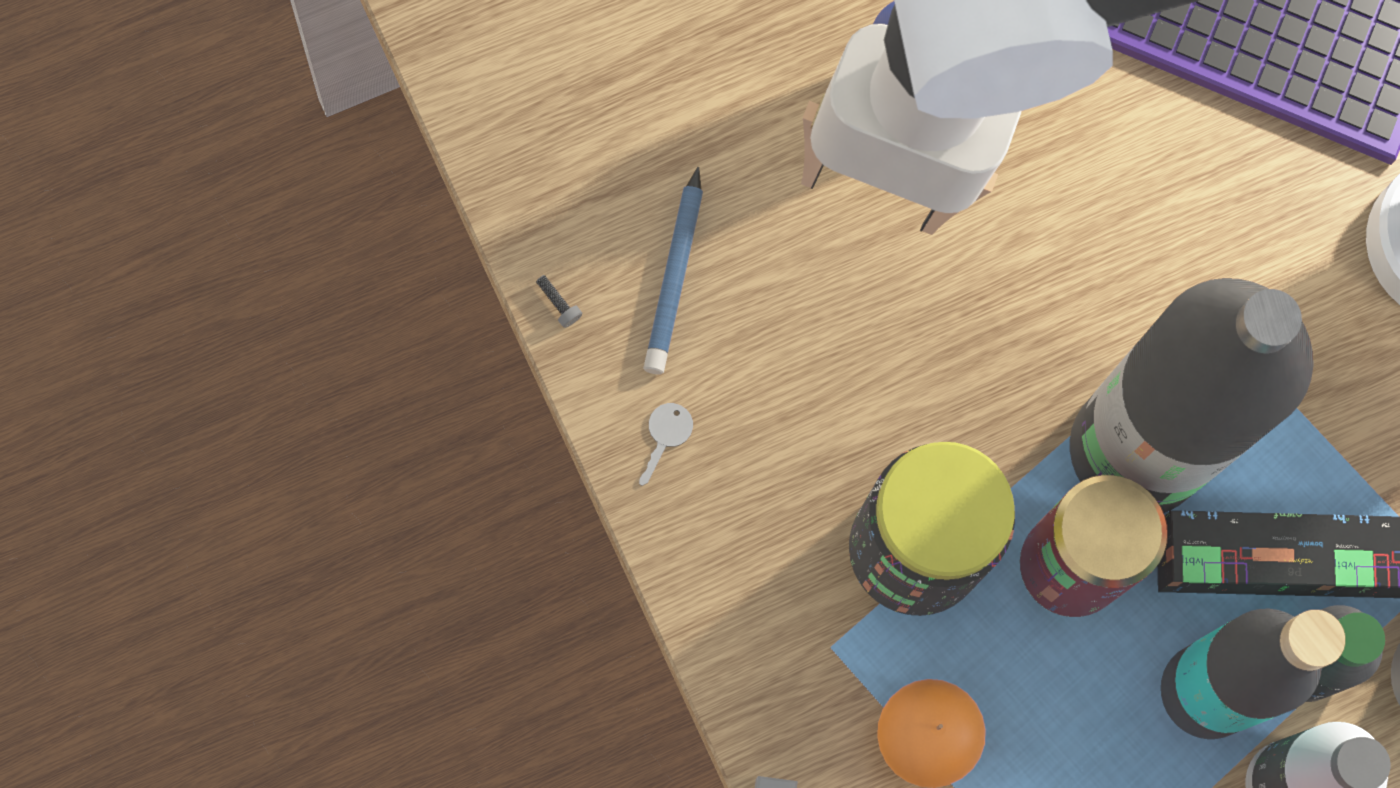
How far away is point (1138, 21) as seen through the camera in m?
1.619

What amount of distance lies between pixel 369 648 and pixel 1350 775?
1154 millimetres

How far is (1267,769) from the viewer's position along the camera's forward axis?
147.4 cm

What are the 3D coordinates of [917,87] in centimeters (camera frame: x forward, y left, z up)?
(100.1, -8.8, 12.4)

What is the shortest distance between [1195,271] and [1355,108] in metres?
0.152

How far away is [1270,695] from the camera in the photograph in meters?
1.372

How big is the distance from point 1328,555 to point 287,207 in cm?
122.8

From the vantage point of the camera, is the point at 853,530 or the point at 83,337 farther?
the point at 83,337

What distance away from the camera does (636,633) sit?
7.650 feet

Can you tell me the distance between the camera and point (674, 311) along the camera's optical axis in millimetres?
1563

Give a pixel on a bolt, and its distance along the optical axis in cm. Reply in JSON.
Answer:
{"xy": [559, 303], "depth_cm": 156.1}

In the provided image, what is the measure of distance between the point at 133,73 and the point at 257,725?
0.656m

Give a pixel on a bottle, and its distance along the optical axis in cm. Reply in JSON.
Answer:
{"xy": [1249, 671], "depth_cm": 137.0}

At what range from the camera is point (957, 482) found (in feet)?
4.647

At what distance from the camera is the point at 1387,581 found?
1.511 meters

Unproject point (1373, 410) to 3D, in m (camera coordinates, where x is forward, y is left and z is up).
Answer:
(1.581, -0.430, -0.011)

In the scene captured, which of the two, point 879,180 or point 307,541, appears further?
point 307,541

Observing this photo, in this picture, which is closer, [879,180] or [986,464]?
[879,180]

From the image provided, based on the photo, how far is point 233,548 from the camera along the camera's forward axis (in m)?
2.332
